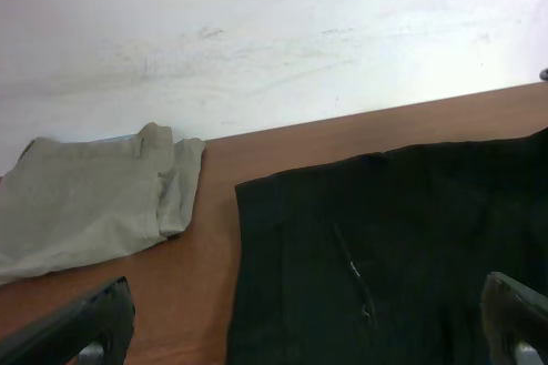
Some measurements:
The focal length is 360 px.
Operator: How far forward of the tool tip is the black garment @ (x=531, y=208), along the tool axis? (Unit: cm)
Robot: It's 23.2cm.
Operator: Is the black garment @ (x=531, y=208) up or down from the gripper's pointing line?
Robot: The gripper should go down.
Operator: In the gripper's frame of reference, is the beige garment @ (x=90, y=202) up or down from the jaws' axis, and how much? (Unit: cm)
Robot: It's 15.4cm down in the gripper's frame.
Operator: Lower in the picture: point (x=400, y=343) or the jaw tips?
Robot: In the picture, point (x=400, y=343) appears lower than the jaw tips.
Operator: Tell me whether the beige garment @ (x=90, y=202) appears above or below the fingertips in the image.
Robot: In the image, the beige garment @ (x=90, y=202) is above the fingertips.
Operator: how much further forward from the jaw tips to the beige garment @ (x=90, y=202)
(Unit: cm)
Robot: About 29.2cm, forward only.
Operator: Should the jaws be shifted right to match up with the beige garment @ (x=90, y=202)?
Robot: No
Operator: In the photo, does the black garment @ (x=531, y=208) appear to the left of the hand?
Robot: No
